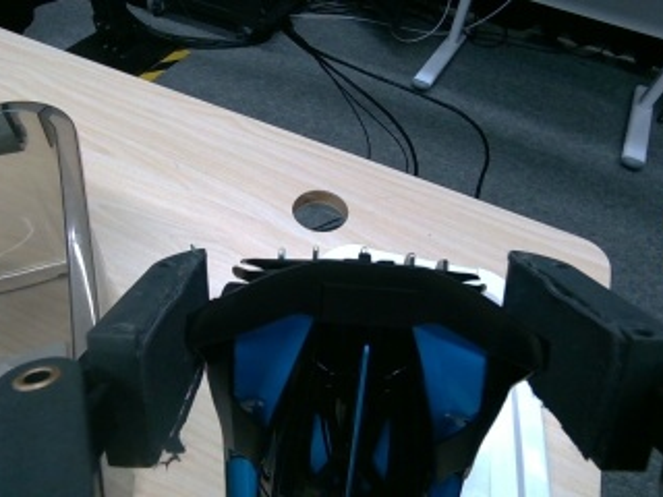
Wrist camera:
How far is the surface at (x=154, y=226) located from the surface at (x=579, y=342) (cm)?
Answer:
The vector from the surface at (x=154, y=226) to the surface at (x=579, y=342) has a length of 35.6 centimetres.
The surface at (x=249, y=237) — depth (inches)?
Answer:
The surface at (x=249, y=237) lies at roughly 14.8 inches from the camera.
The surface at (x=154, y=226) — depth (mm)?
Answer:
The camera sees the surface at (x=154, y=226) at a depth of 373 millimetres.
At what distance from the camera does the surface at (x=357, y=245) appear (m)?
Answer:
Relative to the camera, the surface at (x=357, y=245) sits at a depth of 0.382 metres.
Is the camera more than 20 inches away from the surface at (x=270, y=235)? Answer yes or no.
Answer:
No.
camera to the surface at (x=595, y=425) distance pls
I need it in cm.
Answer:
In camera coordinates, the surface at (x=595, y=425) has a depth of 7.0 centimetres.
